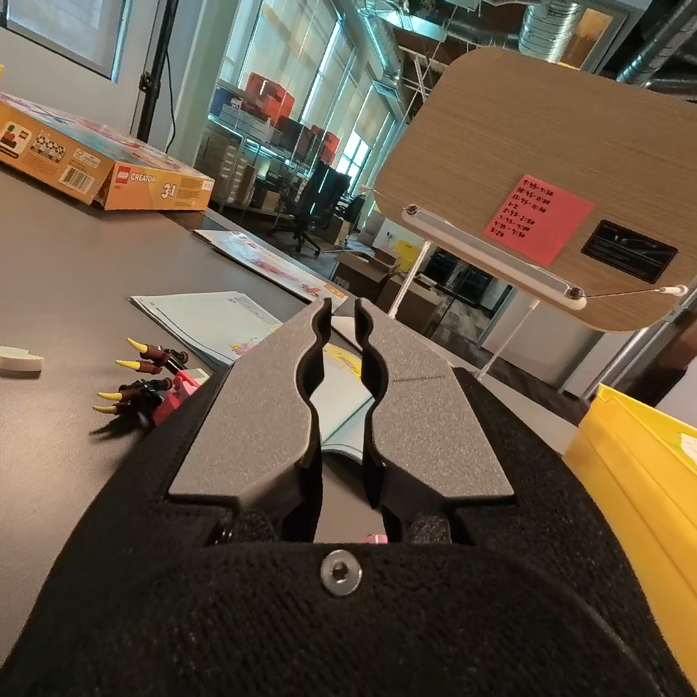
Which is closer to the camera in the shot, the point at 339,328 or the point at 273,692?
the point at 273,692

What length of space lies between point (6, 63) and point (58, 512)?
11.277 feet

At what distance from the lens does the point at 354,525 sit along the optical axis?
7.78 inches

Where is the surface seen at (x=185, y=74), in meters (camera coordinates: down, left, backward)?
(-2.244, 1.338, -2.708)

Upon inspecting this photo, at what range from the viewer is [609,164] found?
35.2cm

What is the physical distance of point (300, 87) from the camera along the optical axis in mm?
4707

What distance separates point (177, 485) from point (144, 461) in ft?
0.03

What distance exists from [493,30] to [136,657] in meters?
4.93

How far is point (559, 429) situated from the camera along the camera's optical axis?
1.674ft

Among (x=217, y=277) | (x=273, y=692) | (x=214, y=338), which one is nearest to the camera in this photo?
(x=273, y=692)

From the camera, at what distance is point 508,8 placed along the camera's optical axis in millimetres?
3167

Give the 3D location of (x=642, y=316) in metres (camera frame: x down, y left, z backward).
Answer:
(-0.032, -0.279, -0.333)

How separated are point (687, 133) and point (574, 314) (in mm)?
205

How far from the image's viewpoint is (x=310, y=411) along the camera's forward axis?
0.271ft

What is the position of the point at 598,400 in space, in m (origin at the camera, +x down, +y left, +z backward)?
(0.052, -0.254, -0.360)

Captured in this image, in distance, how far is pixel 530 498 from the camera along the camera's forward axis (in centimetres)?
6.5

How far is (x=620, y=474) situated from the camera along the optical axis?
11.56 inches

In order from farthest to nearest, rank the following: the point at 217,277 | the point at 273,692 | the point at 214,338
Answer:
the point at 217,277, the point at 214,338, the point at 273,692

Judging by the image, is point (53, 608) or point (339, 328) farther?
point (339, 328)

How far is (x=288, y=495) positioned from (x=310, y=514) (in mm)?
130

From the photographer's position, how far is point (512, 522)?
0.06 metres

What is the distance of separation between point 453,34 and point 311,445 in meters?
5.00
